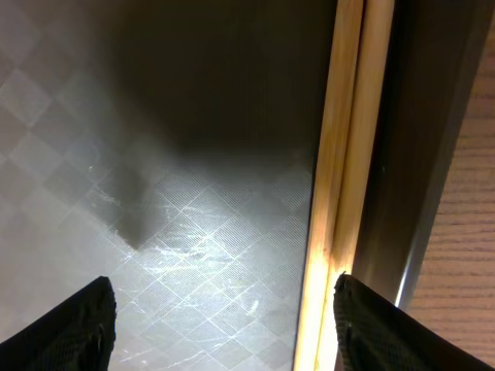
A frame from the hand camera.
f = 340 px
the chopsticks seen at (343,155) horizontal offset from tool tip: 0.037 meters to the right
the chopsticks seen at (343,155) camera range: 0.097 meters
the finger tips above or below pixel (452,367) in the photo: Above
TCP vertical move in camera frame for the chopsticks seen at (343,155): Up
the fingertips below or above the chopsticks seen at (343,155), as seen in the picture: Below
